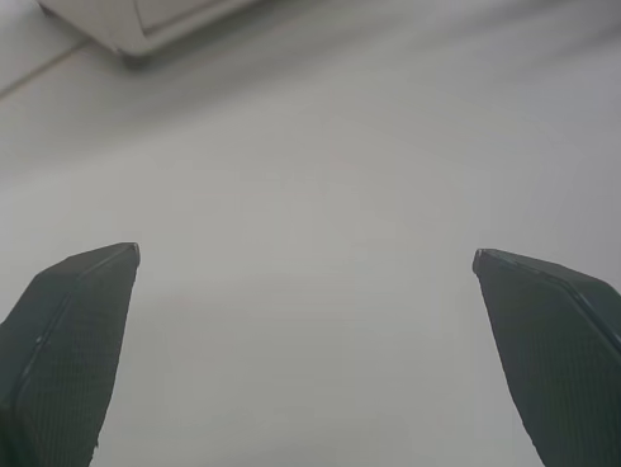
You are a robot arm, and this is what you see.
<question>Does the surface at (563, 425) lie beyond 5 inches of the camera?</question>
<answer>No</answer>
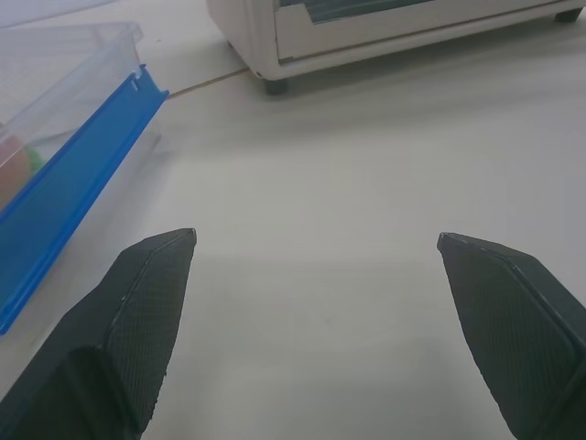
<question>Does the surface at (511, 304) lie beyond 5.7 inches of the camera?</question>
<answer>No</answer>
